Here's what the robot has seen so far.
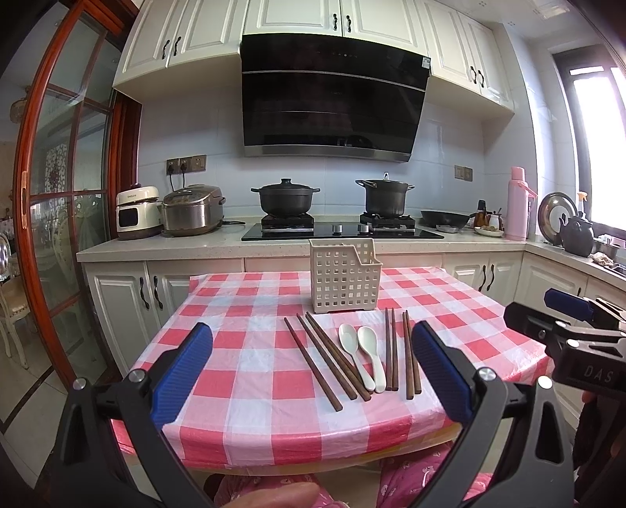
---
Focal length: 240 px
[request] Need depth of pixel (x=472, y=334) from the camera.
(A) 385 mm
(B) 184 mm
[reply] A
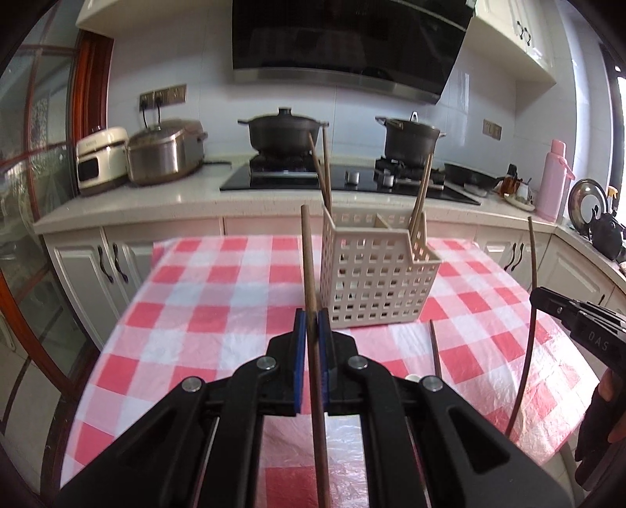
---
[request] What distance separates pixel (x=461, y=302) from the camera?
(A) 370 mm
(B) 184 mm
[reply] A
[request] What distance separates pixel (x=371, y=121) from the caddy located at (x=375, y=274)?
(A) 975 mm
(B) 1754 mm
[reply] A
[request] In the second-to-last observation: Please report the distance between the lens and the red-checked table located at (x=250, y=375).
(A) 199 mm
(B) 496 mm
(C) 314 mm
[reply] C
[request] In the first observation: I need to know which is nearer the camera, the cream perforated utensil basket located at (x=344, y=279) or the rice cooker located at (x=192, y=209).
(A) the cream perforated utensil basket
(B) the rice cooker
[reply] A
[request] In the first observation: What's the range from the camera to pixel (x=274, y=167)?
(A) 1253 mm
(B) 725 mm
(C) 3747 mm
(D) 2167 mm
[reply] A
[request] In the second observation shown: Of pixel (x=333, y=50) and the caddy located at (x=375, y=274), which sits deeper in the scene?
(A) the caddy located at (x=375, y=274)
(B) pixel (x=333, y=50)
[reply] B
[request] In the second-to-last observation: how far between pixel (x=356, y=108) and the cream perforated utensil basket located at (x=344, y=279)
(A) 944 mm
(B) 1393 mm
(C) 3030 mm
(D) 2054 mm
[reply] A
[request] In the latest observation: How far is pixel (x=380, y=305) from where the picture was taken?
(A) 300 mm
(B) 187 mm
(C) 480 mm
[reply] A
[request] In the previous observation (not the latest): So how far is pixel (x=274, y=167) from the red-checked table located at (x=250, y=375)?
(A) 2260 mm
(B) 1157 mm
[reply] B
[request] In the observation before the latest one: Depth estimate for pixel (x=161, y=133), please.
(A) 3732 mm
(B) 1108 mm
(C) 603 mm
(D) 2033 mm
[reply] B
